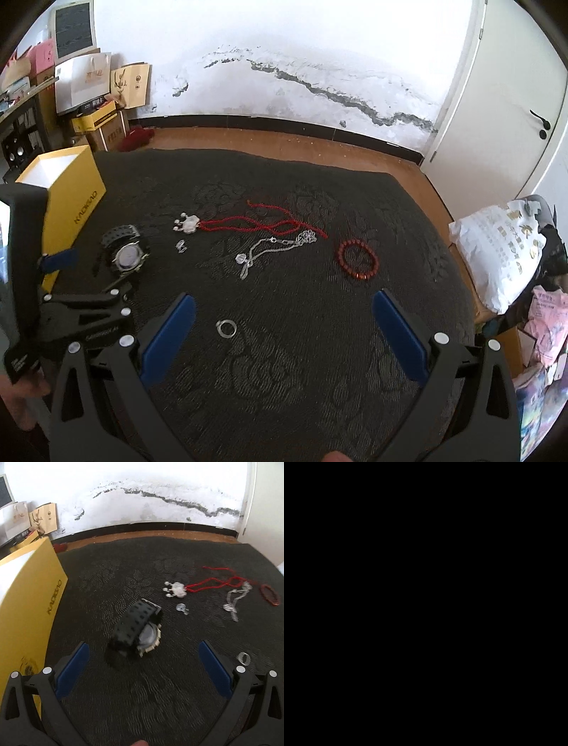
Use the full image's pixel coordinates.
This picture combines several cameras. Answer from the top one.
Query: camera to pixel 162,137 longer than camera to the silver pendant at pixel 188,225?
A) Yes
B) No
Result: A
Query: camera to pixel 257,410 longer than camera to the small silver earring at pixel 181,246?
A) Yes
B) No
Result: B
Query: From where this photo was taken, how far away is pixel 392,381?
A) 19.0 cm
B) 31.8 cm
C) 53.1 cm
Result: A
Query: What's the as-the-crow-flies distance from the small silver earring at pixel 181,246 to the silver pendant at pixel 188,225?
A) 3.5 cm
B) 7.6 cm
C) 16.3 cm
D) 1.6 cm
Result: A
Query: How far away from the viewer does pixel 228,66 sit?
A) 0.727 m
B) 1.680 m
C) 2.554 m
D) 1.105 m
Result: D
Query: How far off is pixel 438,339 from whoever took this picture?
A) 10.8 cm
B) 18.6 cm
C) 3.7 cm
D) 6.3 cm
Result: D
